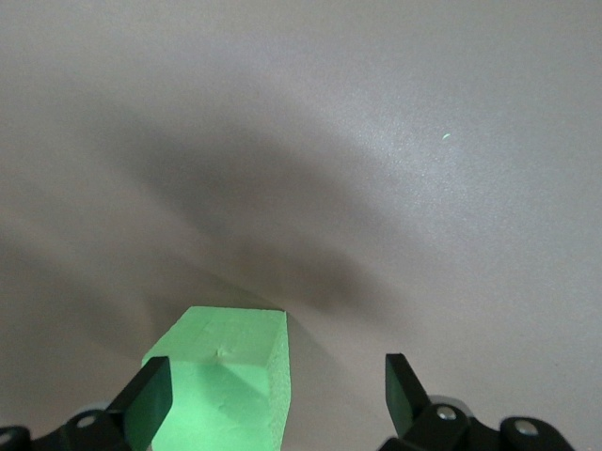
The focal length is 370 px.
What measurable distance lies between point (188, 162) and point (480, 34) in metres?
0.164

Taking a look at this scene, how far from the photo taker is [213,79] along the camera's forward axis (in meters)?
0.193

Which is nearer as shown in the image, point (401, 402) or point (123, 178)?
point (401, 402)

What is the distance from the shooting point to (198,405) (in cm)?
16.2

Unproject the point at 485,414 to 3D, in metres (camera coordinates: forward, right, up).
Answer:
(0.215, 0.109, -0.112)

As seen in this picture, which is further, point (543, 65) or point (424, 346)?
point (424, 346)

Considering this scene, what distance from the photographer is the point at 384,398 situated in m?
0.219

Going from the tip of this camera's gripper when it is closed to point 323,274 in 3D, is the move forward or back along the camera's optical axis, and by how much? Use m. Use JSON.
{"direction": "forward", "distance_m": 0.044}

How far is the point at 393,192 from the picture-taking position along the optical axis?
0.195 meters

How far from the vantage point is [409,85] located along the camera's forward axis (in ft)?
0.606

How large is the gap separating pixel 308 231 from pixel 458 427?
12.4cm

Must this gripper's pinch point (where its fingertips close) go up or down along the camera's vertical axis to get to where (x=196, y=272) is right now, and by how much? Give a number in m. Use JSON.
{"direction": "up", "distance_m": 0.033}

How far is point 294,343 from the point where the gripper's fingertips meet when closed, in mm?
55

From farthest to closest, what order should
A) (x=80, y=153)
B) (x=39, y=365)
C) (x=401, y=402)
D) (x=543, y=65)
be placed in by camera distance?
1. (x=39, y=365)
2. (x=80, y=153)
3. (x=543, y=65)
4. (x=401, y=402)

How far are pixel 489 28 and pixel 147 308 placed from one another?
0.242 m

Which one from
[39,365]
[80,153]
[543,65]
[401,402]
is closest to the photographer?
[401,402]

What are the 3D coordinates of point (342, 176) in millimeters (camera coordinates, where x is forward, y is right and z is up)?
(196, 21, 27)

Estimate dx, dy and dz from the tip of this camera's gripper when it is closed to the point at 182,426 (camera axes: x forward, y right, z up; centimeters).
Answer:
(0.0, -4.4, -3.1)

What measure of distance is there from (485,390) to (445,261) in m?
0.083

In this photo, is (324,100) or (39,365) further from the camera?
(39,365)

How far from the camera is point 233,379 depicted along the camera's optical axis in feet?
0.520

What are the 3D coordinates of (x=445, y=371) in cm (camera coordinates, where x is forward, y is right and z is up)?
(21.2, 8.3, -8.5)

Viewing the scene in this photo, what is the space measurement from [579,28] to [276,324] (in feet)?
0.689

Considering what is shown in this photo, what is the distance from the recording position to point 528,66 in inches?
7.02

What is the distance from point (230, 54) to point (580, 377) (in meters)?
0.264

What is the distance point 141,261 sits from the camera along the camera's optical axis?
0.216 meters

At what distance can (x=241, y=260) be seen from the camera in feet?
0.690
